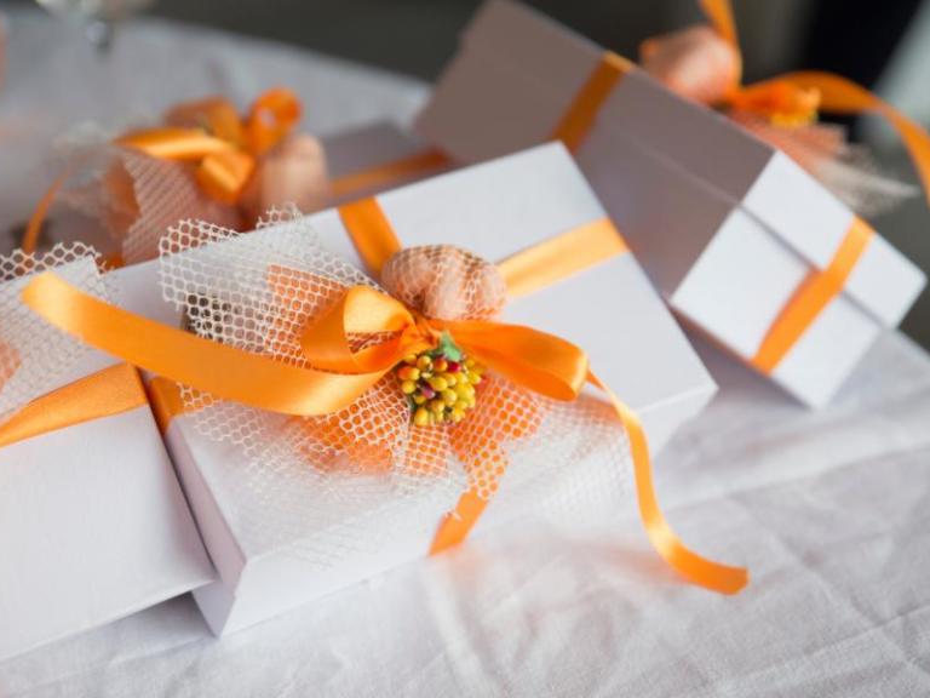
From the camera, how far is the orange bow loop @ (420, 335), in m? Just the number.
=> 0.376
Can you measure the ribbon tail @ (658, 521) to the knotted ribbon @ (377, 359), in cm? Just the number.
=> 8.5
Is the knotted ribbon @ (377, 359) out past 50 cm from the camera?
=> No
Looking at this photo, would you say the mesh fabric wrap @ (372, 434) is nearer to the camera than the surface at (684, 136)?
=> Yes
